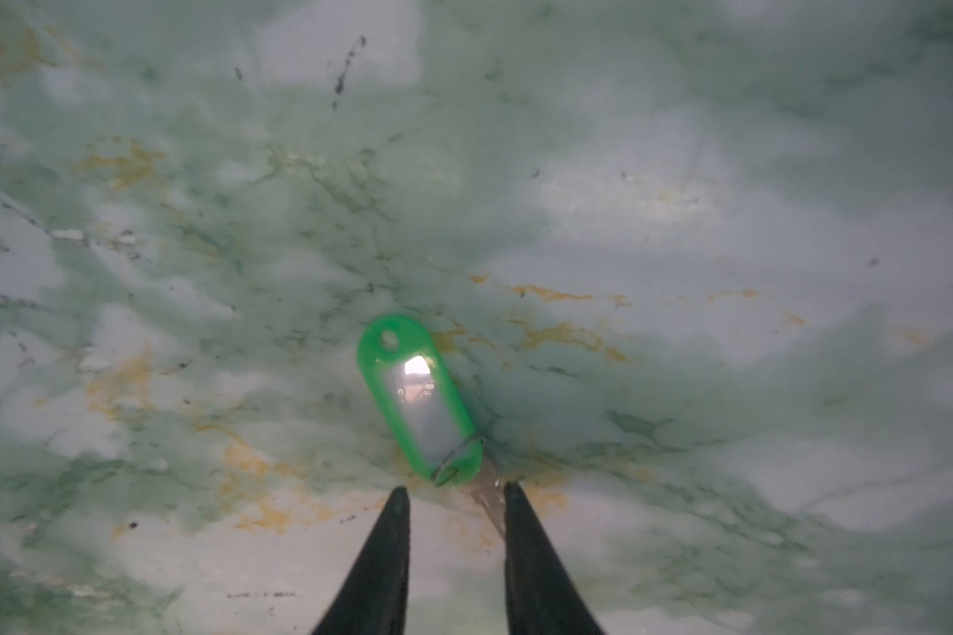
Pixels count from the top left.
The length of the green key tag @ (400, 363) is what? I need it in millimeters. Answer in JSON.
Answer:
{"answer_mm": 49}
Grasp planning: width of the green key tag @ (400, 363)? I need it in millimeters. Answer in JSON.
Answer:
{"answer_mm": 21}
